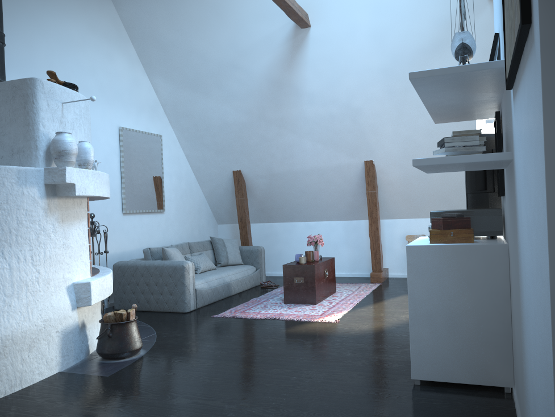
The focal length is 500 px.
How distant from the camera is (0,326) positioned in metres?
3.45

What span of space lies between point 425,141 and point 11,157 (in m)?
5.24

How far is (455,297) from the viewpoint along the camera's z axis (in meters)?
3.21

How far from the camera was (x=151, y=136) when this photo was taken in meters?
7.59

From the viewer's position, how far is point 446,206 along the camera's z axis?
7.77 m

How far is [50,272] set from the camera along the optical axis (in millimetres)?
3969

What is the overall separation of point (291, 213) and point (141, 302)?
3.35 metres

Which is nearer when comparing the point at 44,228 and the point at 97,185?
the point at 44,228

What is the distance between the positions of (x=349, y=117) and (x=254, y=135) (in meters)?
1.53

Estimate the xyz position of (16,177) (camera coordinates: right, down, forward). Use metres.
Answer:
(-1.94, -0.23, 3.75)

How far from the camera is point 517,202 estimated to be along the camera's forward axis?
7.25 feet

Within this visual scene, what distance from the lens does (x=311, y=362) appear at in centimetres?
389

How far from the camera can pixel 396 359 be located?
3.87 m

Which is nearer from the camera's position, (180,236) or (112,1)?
(112,1)

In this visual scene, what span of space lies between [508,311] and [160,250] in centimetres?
465

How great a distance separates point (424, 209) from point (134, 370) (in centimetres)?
542

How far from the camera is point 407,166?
24.5 ft

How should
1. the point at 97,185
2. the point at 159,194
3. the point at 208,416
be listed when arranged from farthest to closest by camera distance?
the point at 159,194
the point at 97,185
the point at 208,416

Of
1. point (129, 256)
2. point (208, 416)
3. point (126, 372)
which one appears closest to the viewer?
point (208, 416)

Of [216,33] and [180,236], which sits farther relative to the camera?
[180,236]

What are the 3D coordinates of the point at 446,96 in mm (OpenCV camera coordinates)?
(1014, -670, 3012)

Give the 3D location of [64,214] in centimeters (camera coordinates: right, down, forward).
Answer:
(-176, 5, 417)

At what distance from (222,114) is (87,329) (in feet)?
13.9
